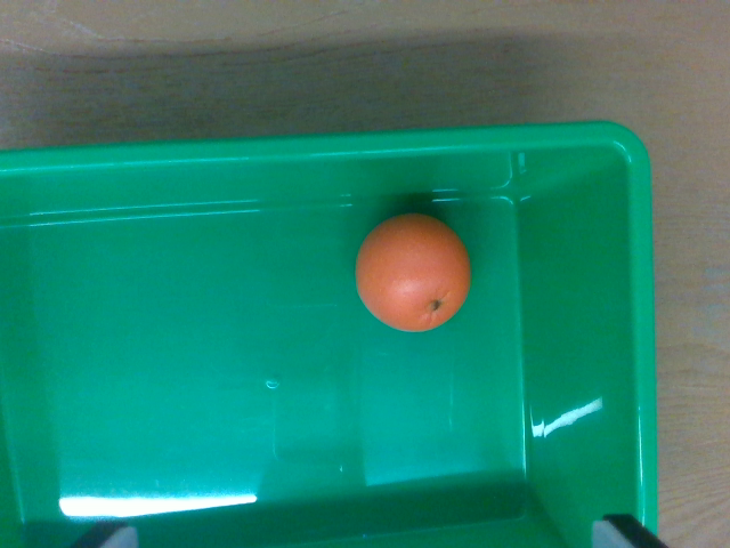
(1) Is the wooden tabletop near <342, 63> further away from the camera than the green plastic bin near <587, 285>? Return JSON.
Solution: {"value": true}
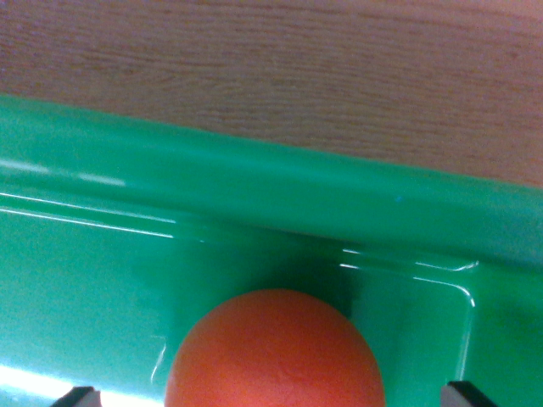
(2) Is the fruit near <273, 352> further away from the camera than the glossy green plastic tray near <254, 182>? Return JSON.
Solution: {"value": true}
